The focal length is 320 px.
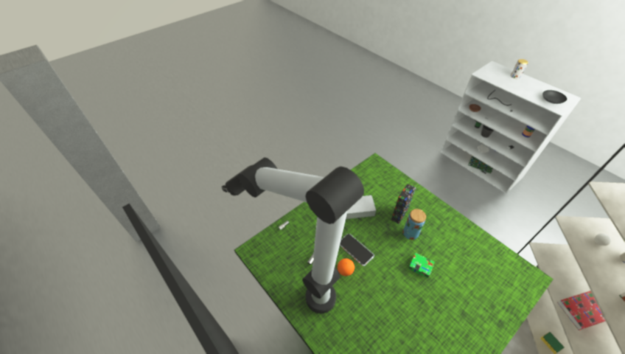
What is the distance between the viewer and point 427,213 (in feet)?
4.849

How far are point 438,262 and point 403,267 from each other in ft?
0.489

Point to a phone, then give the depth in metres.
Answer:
(356, 249), 1.353 metres

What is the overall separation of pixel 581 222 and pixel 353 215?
130.2 centimetres

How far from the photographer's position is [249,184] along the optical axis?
95.0cm

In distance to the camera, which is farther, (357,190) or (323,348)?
(323,348)

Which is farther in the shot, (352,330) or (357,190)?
(352,330)

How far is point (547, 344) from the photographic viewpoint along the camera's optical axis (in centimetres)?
185.5

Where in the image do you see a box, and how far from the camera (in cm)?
(421, 265), 128.2 cm

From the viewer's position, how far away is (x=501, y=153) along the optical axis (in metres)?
2.460

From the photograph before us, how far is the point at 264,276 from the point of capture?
4.224ft

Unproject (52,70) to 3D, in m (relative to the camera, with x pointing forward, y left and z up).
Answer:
(1.440, 1.162, 0.476)

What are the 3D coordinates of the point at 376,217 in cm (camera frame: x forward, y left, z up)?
(146.8, -29.1, -18.3)

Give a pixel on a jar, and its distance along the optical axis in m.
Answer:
(414, 224), 1.298 m

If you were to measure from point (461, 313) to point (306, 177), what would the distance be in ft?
2.842

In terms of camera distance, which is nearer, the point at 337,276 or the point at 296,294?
the point at 337,276

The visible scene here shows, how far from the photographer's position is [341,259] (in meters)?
1.281

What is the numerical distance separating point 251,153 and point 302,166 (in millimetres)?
495

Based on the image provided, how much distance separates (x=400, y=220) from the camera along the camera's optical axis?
1.432 meters

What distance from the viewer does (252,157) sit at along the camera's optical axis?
9.542 feet
